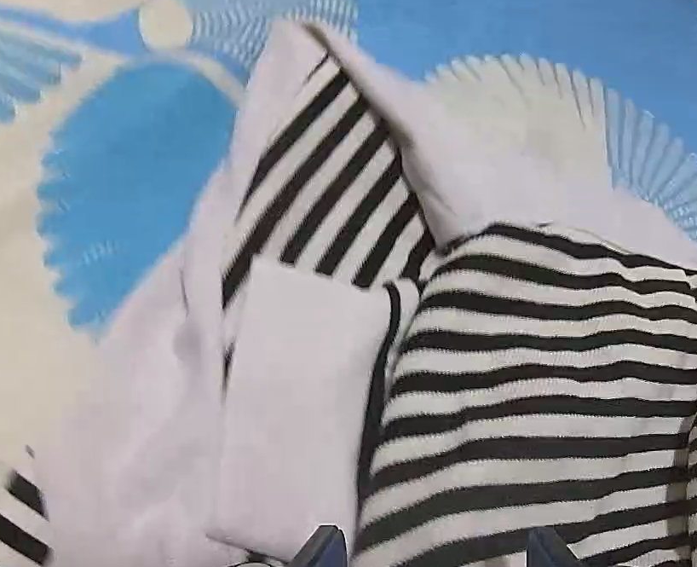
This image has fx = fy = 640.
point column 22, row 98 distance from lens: 9.6 inches
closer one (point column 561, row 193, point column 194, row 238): point column 194, row 238
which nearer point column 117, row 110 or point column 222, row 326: point column 222, row 326
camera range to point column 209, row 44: 11.2 inches
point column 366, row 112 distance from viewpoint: 9.9 inches
